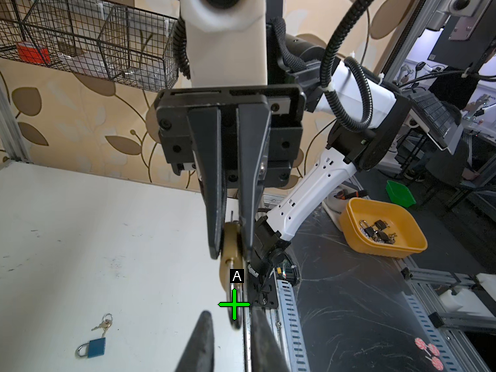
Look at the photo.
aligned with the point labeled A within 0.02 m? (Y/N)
Y
